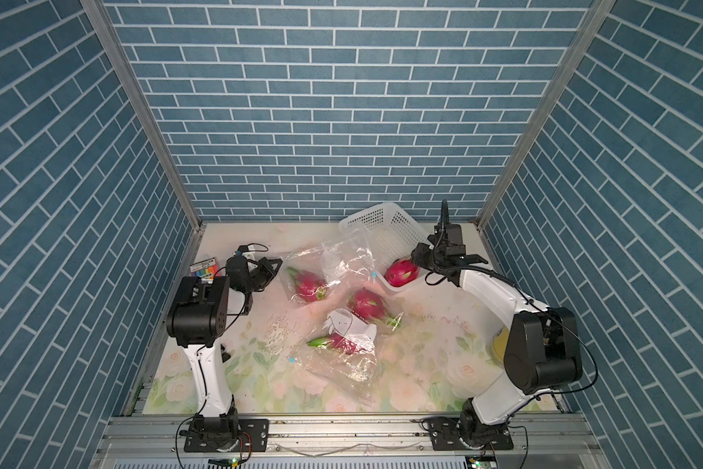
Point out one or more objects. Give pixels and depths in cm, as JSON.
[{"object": "aluminium front rail", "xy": [391, 453], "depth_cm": 73.4}]
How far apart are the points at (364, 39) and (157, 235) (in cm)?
85.6
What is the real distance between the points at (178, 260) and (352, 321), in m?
0.714
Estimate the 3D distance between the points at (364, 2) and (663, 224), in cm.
80.0
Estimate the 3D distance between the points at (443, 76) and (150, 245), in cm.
100.9
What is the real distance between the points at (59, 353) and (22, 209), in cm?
29.8
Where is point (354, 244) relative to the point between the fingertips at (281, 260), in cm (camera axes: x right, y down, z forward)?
25.1, -5.7, 0.8
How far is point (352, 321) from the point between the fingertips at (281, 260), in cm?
32.8
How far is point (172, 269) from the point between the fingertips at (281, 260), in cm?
41.1
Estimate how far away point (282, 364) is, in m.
0.869
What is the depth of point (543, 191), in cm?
92.7
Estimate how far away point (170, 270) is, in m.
1.083
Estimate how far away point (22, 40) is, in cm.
55.0
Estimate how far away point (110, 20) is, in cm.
73.8
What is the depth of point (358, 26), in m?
0.745
